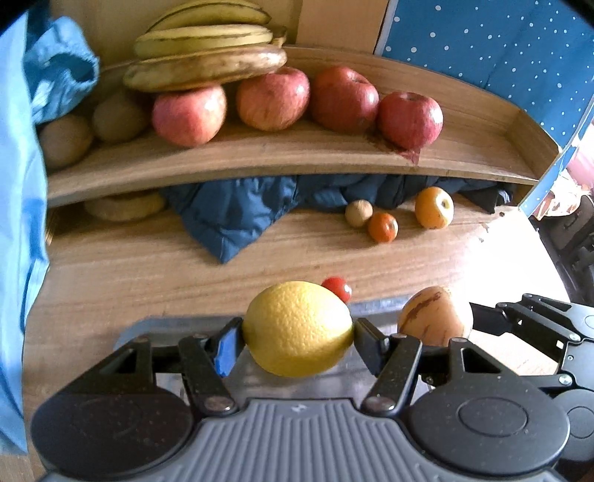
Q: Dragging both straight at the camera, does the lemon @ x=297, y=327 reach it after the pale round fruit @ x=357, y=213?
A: no
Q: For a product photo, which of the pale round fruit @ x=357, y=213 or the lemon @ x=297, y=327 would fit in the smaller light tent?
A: the pale round fruit
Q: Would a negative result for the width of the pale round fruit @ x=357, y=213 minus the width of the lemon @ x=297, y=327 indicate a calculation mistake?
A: no
